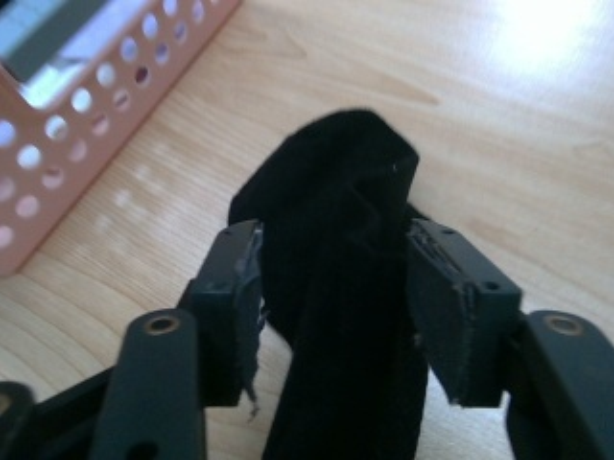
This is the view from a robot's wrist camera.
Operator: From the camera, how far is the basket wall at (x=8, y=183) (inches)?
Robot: 5.9 inches.
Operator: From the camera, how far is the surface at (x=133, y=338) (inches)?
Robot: 2.5 inches.
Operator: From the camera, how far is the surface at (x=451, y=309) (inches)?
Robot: 3.1 inches.
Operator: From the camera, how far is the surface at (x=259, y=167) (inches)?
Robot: 7.4 inches.
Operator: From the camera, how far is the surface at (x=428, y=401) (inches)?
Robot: 6.0 inches.
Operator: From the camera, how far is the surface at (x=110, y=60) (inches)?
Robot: 6.6 inches.
